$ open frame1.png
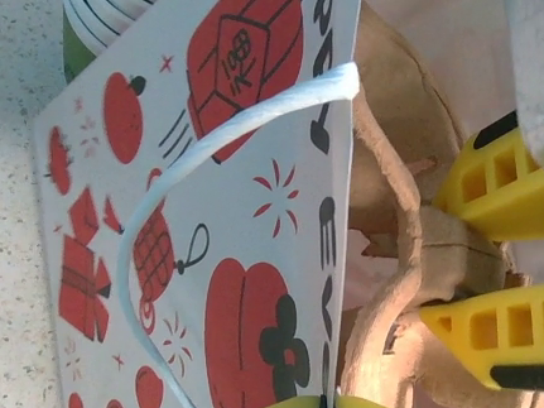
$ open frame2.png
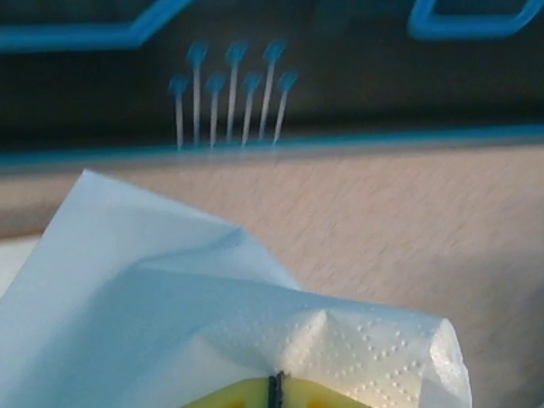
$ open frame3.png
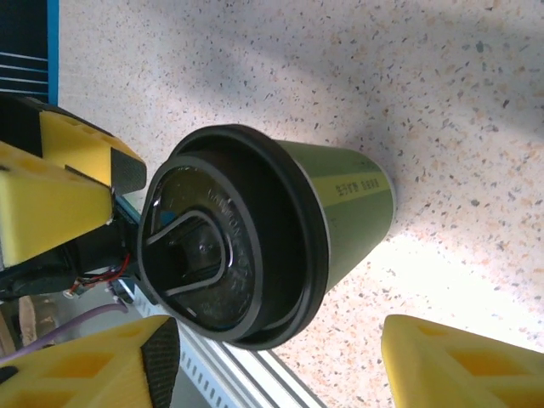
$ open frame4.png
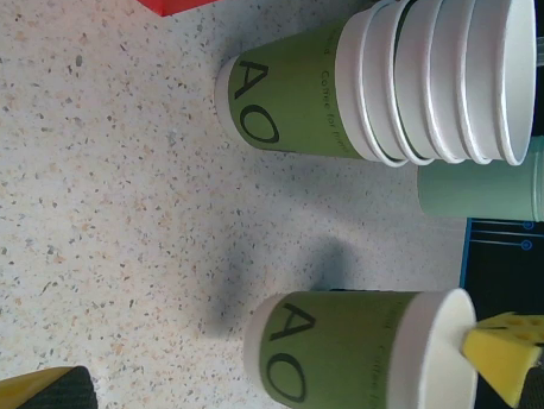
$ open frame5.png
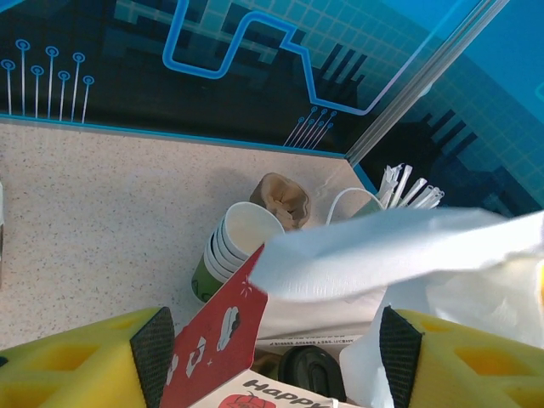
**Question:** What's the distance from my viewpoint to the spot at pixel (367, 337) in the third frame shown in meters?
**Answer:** approx. 0.221 metres

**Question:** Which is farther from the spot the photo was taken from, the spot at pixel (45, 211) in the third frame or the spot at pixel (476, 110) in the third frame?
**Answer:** the spot at pixel (476, 110) in the third frame

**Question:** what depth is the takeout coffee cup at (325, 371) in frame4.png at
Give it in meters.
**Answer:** approx. 0.227 metres

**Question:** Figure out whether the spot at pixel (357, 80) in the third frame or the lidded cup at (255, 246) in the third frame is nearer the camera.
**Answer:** the lidded cup at (255, 246) in the third frame

